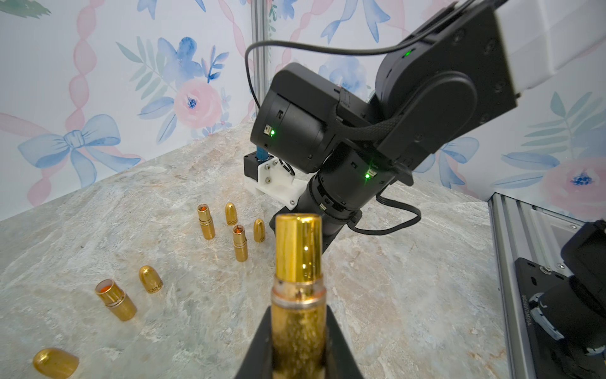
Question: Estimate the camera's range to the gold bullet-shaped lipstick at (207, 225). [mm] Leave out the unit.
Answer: 336

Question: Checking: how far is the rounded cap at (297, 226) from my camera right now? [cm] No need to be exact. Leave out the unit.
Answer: 7

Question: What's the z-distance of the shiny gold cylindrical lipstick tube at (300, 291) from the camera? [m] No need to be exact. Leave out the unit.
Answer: 0.07

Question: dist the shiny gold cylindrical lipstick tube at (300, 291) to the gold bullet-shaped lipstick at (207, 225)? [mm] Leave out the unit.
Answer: 308

